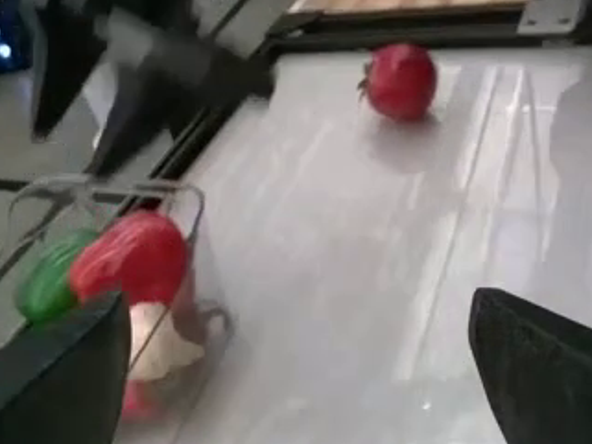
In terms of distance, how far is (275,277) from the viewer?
0.462m

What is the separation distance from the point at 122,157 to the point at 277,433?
189 mm

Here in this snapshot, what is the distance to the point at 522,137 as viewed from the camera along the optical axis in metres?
0.517

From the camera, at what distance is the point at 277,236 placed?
49.6cm

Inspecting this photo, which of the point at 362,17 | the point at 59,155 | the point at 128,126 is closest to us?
the point at 128,126

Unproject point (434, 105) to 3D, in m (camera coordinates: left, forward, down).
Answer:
(-0.131, 0.582, -0.111)

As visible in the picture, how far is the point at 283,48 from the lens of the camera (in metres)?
0.735

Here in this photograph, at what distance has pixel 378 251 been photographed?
0.457 meters

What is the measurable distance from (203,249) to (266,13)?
115.72 inches

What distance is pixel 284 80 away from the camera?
691 millimetres

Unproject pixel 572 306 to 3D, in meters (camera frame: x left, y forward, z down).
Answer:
(-0.171, 0.385, 0.053)

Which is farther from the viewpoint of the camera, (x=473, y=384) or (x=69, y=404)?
(x=473, y=384)

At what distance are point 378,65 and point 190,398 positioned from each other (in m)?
0.329

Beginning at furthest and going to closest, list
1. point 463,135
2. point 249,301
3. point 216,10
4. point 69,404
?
point 216,10 → point 463,135 → point 249,301 → point 69,404

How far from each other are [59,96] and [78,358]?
0.287 m

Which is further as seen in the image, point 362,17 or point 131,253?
point 362,17

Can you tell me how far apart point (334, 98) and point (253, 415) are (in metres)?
0.367

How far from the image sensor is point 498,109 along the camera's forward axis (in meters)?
0.553

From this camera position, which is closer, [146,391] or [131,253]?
[131,253]

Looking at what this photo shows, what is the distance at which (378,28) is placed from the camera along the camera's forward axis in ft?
2.331

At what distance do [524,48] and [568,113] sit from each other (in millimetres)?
124

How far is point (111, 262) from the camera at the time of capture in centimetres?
36.9

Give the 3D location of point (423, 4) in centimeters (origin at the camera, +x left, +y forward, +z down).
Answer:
(-15.1, 72.7, -26.1)
